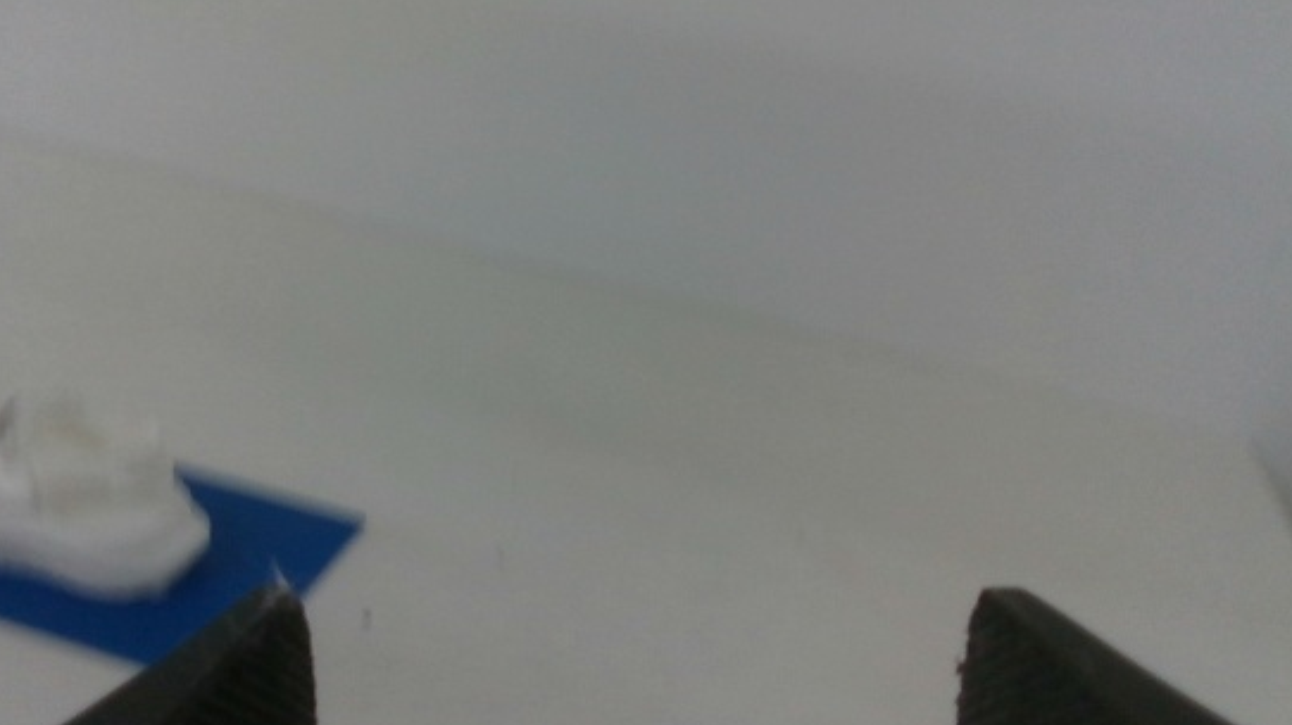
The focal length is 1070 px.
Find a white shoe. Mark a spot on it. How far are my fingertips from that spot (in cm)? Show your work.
Where the fingertips would meet: pixel (636, 666), depth ≈ 11.9 cm
White shoe: pixel (39, 490), depth ≈ 35.1 cm
Forward = object depth − fingertip depth = 35.1 − 11.9 = 23.2 cm
Right of the fingertips ≈ -18.0 cm
Down from the fingertips ≈ 0.5 cm
Distance = √(forward² + right² + down²) = √(23.2² + (-18.0)² + 0.5²) = 29.4 cm
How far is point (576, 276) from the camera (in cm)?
68.4
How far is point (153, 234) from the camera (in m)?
0.651
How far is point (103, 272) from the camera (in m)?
0.592
